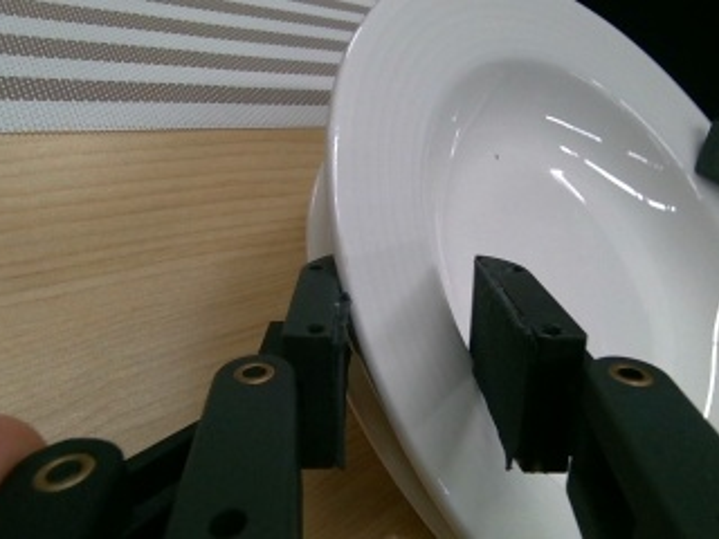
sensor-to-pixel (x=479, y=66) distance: 153mm
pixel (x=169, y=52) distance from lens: 209mm
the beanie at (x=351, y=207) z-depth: beanie not found
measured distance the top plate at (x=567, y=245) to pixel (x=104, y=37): 200mm
